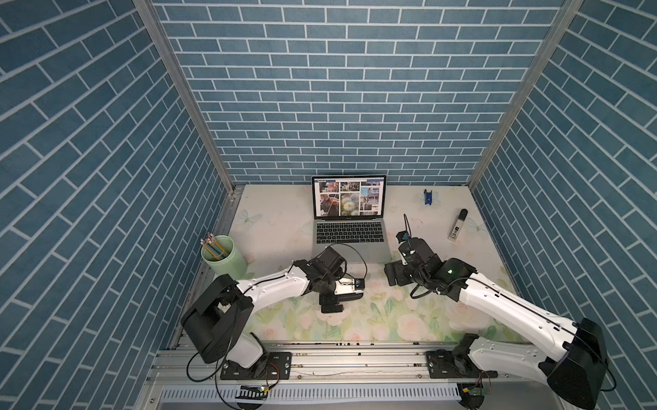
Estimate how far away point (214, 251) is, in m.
0.841
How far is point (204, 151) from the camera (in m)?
1.044
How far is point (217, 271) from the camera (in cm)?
87.9
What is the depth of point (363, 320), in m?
0.847
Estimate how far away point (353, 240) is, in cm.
102.6
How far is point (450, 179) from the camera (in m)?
1.246
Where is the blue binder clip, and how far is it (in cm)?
(428, 194), 118.1 cm
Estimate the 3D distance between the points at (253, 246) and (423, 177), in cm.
84.2
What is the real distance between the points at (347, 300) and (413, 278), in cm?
29.6
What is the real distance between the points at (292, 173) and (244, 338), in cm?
80.4
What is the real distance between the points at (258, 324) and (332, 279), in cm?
31.1
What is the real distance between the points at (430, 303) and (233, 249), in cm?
69.4
